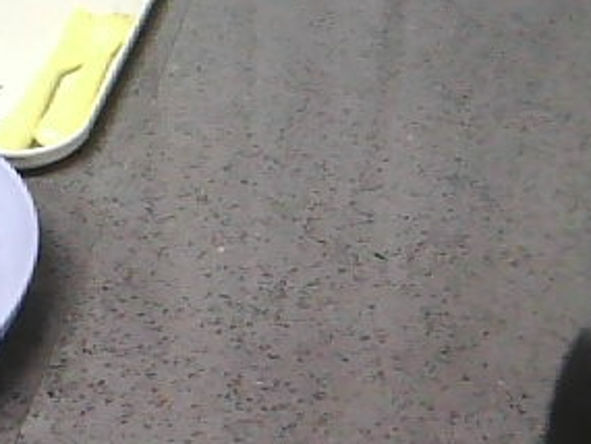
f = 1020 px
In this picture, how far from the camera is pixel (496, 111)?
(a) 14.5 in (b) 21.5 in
b
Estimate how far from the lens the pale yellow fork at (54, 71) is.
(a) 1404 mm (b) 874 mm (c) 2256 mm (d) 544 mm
d
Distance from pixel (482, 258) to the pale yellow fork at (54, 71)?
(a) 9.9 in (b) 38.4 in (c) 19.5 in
a
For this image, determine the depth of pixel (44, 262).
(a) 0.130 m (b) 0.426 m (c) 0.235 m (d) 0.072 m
b
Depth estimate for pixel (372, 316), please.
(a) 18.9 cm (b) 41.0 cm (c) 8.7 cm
b
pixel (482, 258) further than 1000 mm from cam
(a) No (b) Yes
a
